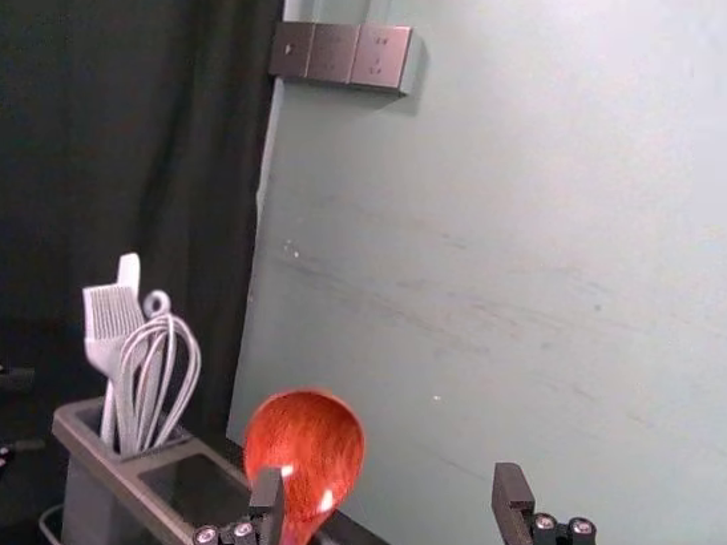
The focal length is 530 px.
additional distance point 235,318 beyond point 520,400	23 cm.
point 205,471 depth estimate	30 cm.
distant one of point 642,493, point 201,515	Point 642,493.
